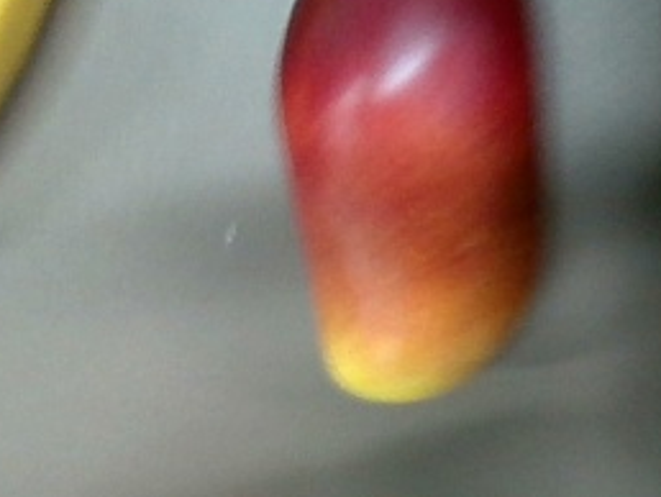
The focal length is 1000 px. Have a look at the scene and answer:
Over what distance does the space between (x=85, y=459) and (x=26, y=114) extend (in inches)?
4.11

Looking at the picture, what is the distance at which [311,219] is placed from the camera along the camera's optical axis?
24.0 cm

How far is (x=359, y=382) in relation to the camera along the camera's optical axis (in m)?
0.252

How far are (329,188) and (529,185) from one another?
0.150 ft

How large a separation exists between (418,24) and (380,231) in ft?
0.149

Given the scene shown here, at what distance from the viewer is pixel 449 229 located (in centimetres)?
22.5

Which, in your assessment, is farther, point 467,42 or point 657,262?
point 657,262

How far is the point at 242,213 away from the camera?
0.934ft

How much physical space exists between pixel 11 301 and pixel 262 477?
0.091m

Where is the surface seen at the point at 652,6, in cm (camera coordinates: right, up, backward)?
(8.3, 6.2, -26.2)

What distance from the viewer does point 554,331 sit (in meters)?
0.283

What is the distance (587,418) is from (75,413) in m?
0.155

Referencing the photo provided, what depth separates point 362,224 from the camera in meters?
0.229

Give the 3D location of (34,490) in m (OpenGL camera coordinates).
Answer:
(-0.093, -0.077, -0.310)

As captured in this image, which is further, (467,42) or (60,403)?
(60,403)

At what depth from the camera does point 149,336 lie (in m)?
0.295

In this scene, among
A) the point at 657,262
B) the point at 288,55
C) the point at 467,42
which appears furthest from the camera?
the point at 657,262

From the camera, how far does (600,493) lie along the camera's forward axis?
0.293 m

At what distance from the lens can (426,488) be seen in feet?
0.977

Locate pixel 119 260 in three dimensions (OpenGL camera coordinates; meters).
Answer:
(-0.060, -0.004, -0.291)

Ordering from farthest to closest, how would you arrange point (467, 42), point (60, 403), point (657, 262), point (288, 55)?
point (60, 403), point (657, 262), point (288, 55), point (467, 42)

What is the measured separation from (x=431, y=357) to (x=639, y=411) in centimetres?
8.4

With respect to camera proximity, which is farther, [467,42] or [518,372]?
[518,372]
